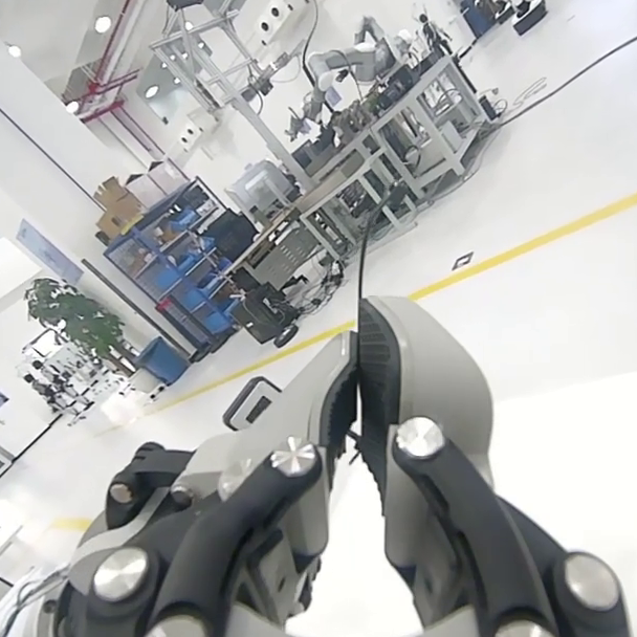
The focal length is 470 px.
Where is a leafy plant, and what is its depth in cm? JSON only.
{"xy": [61, 306], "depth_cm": 512.3}
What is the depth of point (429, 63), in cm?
396.5
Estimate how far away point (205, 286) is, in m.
4.935
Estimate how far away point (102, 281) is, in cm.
482.3
